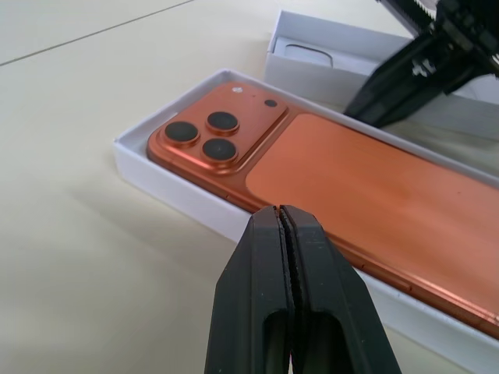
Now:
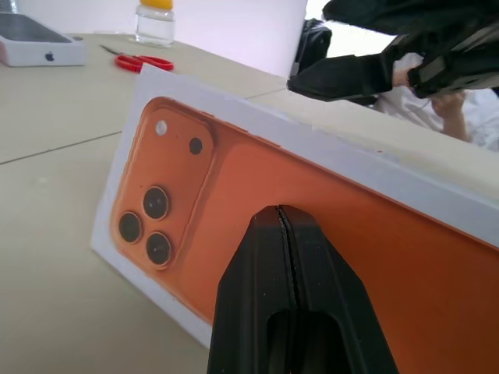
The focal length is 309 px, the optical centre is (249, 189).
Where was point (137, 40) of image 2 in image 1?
out of view
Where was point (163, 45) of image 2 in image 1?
out of view
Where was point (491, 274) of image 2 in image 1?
out of view
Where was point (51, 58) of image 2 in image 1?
out of view
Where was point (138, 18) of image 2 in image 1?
out of view
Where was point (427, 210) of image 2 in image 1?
out of view
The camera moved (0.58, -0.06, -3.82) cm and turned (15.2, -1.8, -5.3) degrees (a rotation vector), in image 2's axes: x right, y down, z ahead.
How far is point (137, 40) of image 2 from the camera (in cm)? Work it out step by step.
Same point in image 1: out of view, so can't triangulate
Depth ~ 63.6 cm
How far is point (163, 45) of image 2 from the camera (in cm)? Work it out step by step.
Same point in image 1: out of view, so can't triangulate
Depth ~ 64.7 cm
